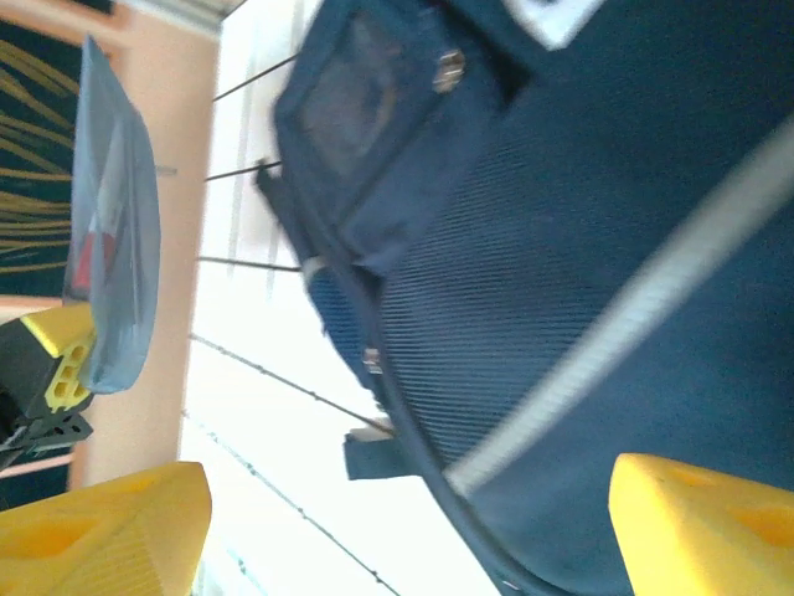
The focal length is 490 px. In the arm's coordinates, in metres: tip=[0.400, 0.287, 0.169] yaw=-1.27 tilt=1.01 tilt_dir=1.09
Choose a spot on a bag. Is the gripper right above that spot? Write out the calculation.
Bag: at (511, 396)
Going straight down, the gripper lands at: (588, 451)
Error right in the picture ≈ -0.027 m
Error up in the picture ≈ 0.016 m
Picture right, in the arm's axes = (cos(yaw), sin(yaw)) = (cos(-1.27), sin(-1.27)) = (0.296, -0.955)
Picture up, in the arm's axes = (-sin(yaw), cos(yaw)) = (0.955, 0.296)
Move = error right × picture right + error up × picture up = -0.027 × (0.296, -0.955) + 0.016 × (0.955, 0.296) = (0.007, 0.031) m
New position = tip + move = (0.400, 0.287) + (0.007, 0.031) = (0.407, 0.318) m
Distance to move = √(0.007² + 0.031²) = 0.032 m
Lined up (within 0.02 m)? 0.032 ≥ 0.02, so no
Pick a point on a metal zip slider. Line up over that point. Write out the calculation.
Metal zip slider: at (450, 71)
Going straight down, the gripper lands at: (588, 451)
Error right in the picture ≈ -0.065 m
Error up in the picture ≈ 0.164 m
Picture right, in the arm's axes = (cos(yaw), sin(yaw)) = (cos(-1.27), sin(-1.27)) = (0.296, -0.955)
Picture up, in the arm's axes = (-sin(yaw), cos(yaw)) = (0.955, 0.296)
Move = error right × picture right + error up × picture up = -0.065 × (0.296, -0.955) + 0.164 × (0.955, 0.296) = (0.137, 0.111) m
New position = tip + move = (0.400, 0.287) + (0.137, 0.111) = (0.537, 0.398) m
Distance to move = √(0.137² + 0.111²) = 0.176 m
Lined up before moving (within 0.02 m)? 0.176 ≥ 0.02, so no
